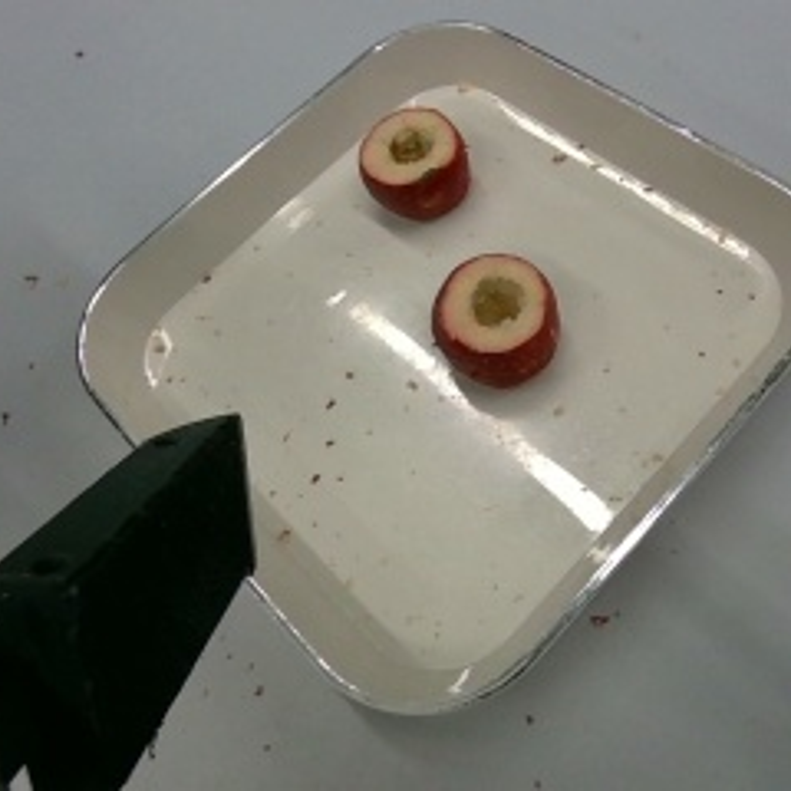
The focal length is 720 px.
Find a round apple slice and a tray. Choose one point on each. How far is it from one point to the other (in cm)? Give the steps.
Round apple slice: pixel (492, 304), depth ≈ 17.1 cm
Tray: pixel (459, 502), depth ≈ 16.8 cm
Gap across the image ≈ 4.7 cm
Depth gap = 17.1 − 16.8 = 0.3 cm
Straight-line distance = √(gap across the image² + depth gap²) = √(4.7² + 0.3²) = 4.7 cm
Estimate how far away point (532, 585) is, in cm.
15.7
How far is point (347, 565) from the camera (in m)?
0.166
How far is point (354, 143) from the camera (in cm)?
22.0
